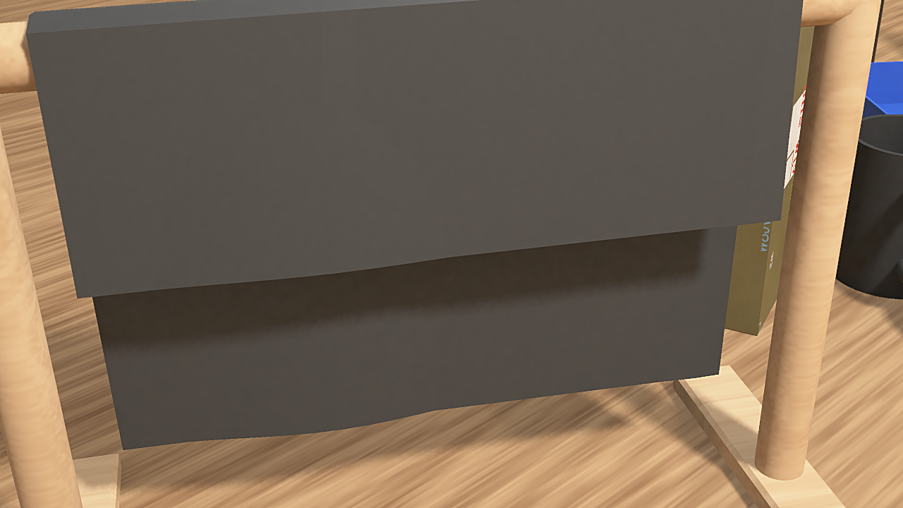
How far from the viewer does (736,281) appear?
1.934ft

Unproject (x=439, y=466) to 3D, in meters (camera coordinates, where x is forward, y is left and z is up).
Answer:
(0.503, 0.006, -0.097)

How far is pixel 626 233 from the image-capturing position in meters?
0.391

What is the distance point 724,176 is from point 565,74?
0.239 feet

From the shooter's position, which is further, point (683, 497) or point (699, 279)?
point (683, 497)

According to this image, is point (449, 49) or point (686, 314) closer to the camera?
point (449, 49)

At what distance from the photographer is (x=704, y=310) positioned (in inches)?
17.85

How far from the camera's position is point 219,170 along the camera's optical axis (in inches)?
13.76

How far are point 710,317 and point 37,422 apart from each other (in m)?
0.262

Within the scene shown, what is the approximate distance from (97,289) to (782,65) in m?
0.241

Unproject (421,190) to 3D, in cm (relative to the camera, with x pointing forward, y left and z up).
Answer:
(36.7, 1.0, 2.1)

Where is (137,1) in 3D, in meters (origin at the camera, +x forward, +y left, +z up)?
(1.248, 0.354, 0.285)

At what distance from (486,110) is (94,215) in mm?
129

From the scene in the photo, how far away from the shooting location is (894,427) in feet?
1.720

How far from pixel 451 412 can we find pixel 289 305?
0.155 m

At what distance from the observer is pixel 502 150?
36.7 centimetres

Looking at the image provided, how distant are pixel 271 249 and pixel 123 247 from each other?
0.154 feet

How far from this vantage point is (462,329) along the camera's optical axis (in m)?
0.435

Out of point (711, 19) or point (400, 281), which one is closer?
point (711, 19)

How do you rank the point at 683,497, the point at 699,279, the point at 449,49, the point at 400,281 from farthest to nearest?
the point at 683,497 > the point at 699,279 > the point at 400,281 > the point at 449,49

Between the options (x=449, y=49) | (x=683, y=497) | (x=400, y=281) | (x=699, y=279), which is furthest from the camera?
(x=683, y=497)

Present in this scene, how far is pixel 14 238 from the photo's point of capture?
1.160 feet

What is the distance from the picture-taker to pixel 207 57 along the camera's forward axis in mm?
334
